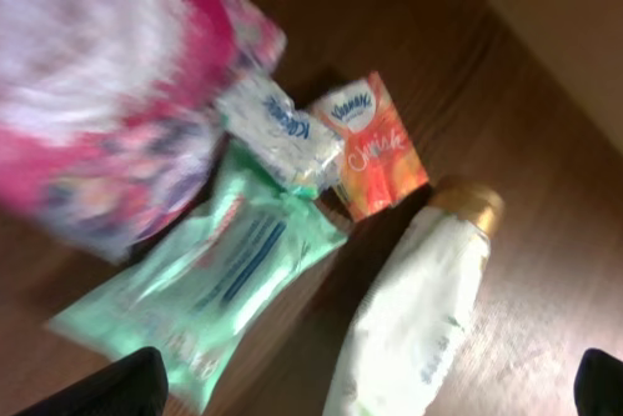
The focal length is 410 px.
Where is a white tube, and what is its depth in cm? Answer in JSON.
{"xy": [406, 336], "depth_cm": 23.4}
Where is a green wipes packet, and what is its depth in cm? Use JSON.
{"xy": [181, 305], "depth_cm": 18.1}
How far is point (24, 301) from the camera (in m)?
0.20
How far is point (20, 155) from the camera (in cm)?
14.7
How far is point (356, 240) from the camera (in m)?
0.26
